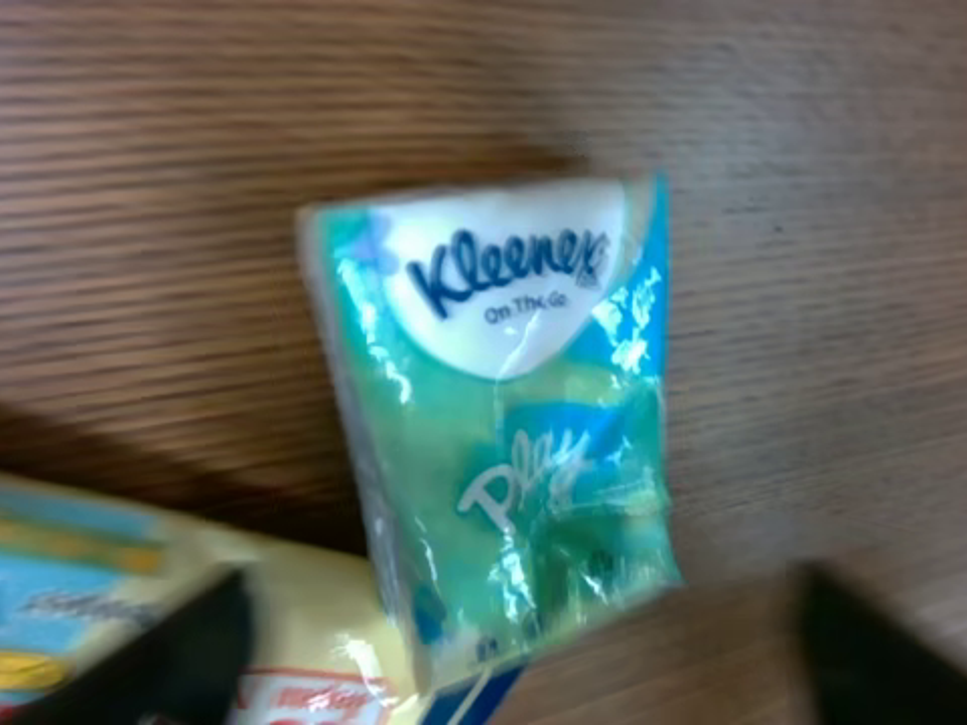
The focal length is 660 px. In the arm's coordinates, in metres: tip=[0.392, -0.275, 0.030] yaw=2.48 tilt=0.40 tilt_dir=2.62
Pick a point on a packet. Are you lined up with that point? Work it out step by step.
Packet: pixel (494, 288)
Going straight down, the gripper lands at: (522, 593)
Gap right in the picture ≈ -0.002 m
Gap up in the picture ≈ 0.044 m
Picture right, in the arm's axes = (cos(yaw), sin(yaw)) = (cos(2.48), sin(2.48)) = (-0.789, 0.614)
Picture up, in the arm's axes = (-sin(yaw), cos(yaw)) = (-0.614, -0.789)
Move = gap right × picture right + gap up × picture up = -0.002 × (-0.789, 0.614) + 0.044 × (-0.614, -0.789) = (-0.025, -0.036) m
New position = tip + move = (0.392, -0.275) + (-0.025, -0.036) = (0.367, -0.311) m
Length of the move = √((-0.025)² + (-0.036)²) = 0.044 m
Lined up (within 0.02 m)? 0.044 ≥ 0.02, so no
